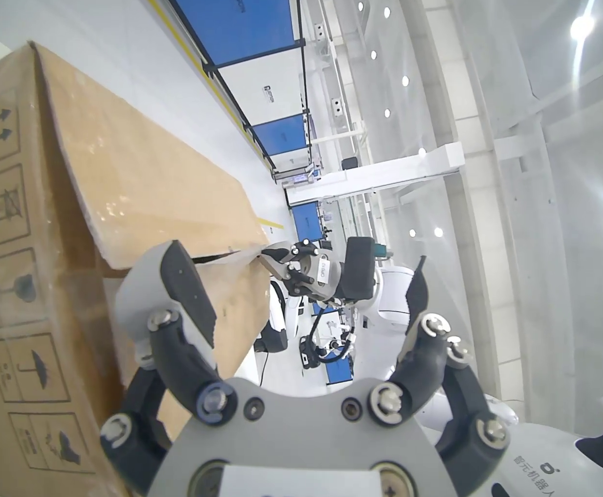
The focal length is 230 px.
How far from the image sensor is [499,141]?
5191 mm

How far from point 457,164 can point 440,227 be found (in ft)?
5.837

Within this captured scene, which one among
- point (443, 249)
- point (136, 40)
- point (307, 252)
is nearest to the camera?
point (307, 252)

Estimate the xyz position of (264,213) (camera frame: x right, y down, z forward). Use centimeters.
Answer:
(-65.1, -62.8, 419.1)

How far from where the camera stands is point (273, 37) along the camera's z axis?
2275mm

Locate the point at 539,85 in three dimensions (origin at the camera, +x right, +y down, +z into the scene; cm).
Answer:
(454.3, -311.1, 383.8)

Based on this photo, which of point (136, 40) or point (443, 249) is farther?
point (443, 249)

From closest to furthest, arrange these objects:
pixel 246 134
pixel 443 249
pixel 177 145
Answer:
1. pixel 177 145
2. pixel 246 134
3. pixel 443 249

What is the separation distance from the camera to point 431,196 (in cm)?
697.6

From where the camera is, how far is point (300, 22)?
7.061 ft

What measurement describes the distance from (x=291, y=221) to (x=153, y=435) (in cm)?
732.9

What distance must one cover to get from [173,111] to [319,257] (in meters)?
1.989

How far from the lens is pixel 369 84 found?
6853mm

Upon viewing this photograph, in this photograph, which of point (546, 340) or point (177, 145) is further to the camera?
point (546, 340)

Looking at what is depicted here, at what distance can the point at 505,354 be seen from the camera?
5.403m

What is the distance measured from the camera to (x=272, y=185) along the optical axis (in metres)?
5.385

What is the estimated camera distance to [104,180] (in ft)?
0.338

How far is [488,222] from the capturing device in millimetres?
5581

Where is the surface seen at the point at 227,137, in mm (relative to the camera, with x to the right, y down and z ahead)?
(-929, -1387, 2855)

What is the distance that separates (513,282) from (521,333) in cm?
129.8

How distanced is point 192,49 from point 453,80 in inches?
266.91

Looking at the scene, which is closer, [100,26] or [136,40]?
[100,26]

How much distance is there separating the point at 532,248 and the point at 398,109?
5120 millimetres
